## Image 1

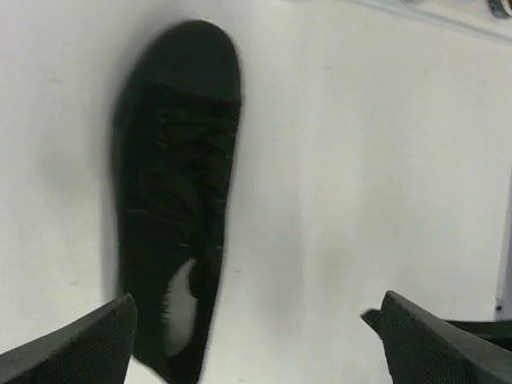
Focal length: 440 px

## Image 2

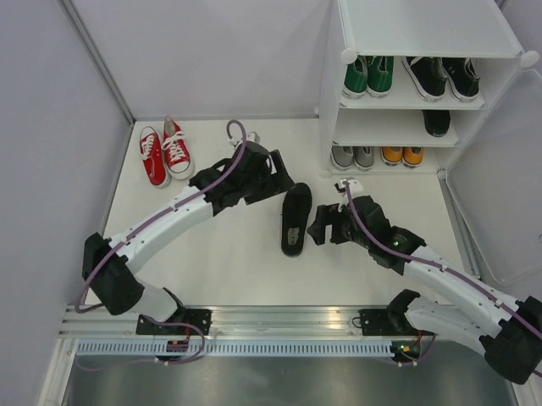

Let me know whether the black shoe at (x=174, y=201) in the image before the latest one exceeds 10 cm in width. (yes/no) No.
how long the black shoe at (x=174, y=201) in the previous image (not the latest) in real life Around 24.5 cm.
